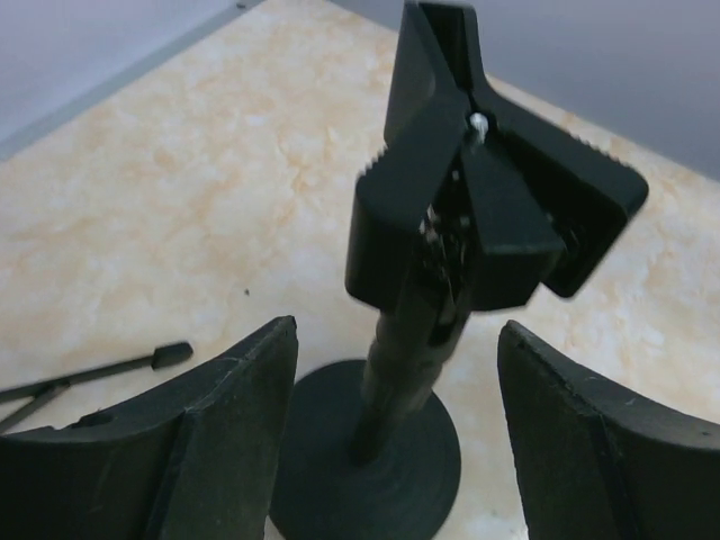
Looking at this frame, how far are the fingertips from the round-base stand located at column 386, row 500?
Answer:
~0.135m
